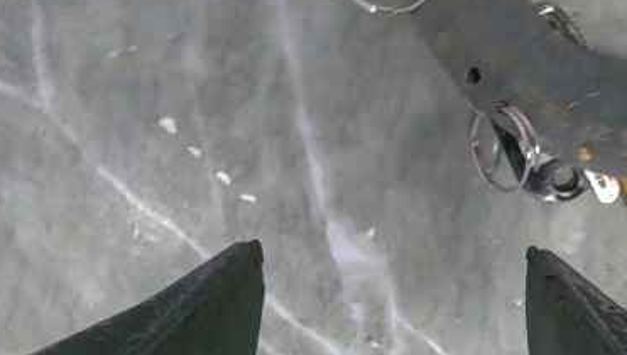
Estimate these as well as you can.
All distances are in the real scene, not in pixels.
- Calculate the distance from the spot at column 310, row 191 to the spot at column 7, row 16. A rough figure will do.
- 4 inches
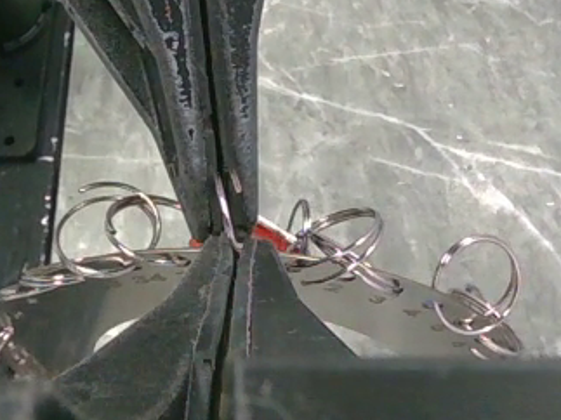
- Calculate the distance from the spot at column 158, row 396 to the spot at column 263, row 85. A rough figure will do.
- 16 inches
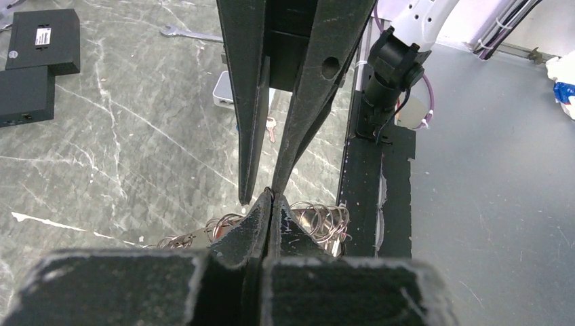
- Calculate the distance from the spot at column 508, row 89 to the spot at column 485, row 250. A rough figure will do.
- 16 inches
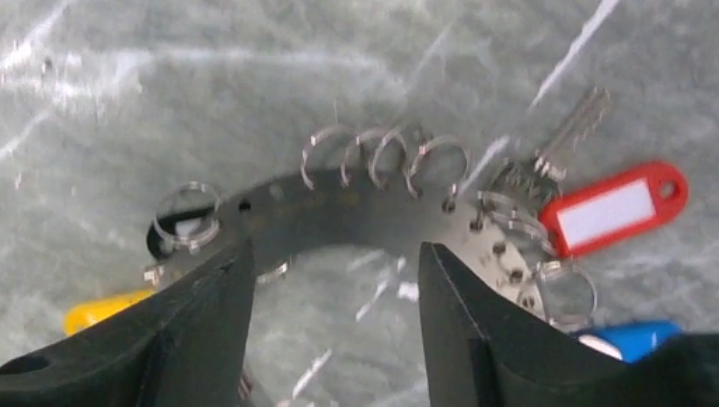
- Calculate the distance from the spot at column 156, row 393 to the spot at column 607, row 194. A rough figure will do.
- 6 inches
